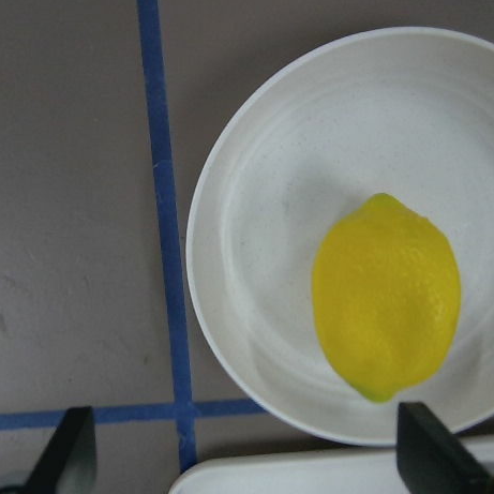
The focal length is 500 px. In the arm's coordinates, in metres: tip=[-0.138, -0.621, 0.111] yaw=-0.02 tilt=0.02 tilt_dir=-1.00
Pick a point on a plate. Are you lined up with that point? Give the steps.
Plate: pixel (425, 116)
Going straight down, the gripper lands at: (228, 330)
Offset right in the image: about 0.099 m
Offset up in the image: about 0.103 m
Image right, in the arm's axes = (cos(yaw), sin(yaw)) = (cos(-0.02), sin(-0.02)) = (1.000, -0.020)
Image up, in the arm's axes = (-sin(yaw), cos(yaw)) = (0.020, 1.000)
Move = offset right * image right + offset up * image up = 0.099 * (1.000, -0.020) + 0.103 * (0.020, 1.000) = (0.101, 0.101) m
New position = tip + move = (-0.138, -0.621) + (0.101, 0.101) = (-0.037, -0.520) m
Length of the move = sqrt(0.101^2 + 0.101^2) = 0.143 m
Lined up (within 0.02 m)? 0.143 >= 0.02, so no
